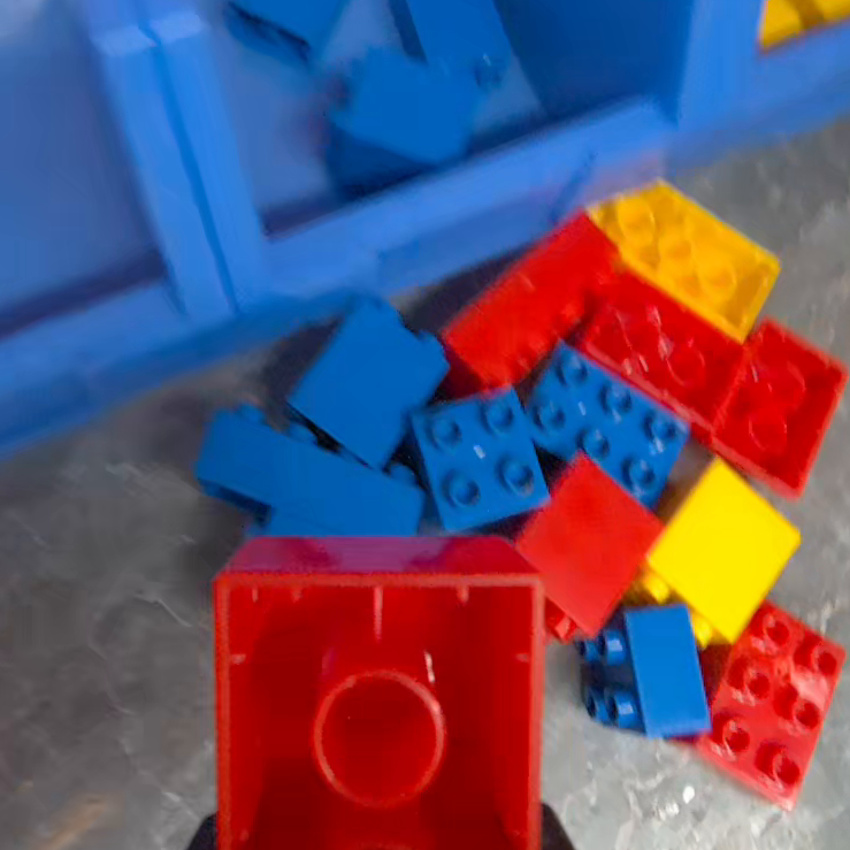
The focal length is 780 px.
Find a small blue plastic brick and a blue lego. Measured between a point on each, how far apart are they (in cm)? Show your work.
Small blue plastic brick: at (592, 412), depth ≈ 24.8 cm
Blue lego: at (377, 369), depth ≈ 23.0 cm
Gap across the image ≈ 7.0 cm
Depth gap = 24.8 − 23.0 = 1.8 cm
Straight-line distance = √(gap across the image² + depth gap²) = √(7.0² + 1.8²) = 7.2 cm
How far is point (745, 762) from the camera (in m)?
0.223
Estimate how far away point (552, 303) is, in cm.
24.4
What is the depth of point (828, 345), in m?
0.286
